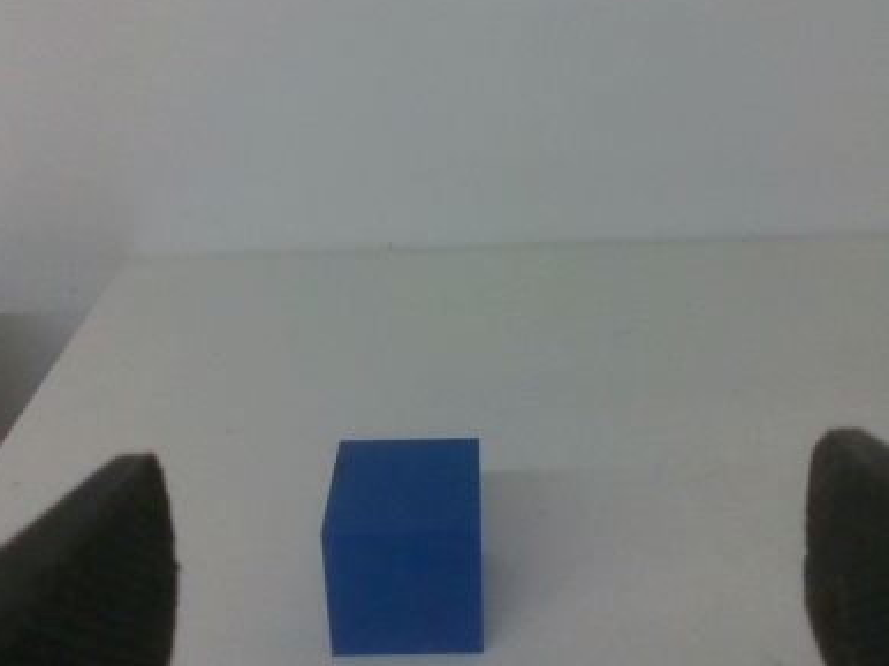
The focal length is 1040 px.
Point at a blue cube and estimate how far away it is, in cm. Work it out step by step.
Location: (401, 526)
Endpoints: (323, 548), (480, 545)
Size in pixels = sqrt((480 - 323)^2 + (548 - 545)^2) = 157 px
True size ≈ 4.8 cm
Depth = focal length * true size / size in pixels = 1040 * 4.8 / 157 = 31.8 cm
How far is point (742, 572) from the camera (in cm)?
38.0
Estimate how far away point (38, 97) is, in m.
0.603
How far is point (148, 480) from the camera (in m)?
0.111
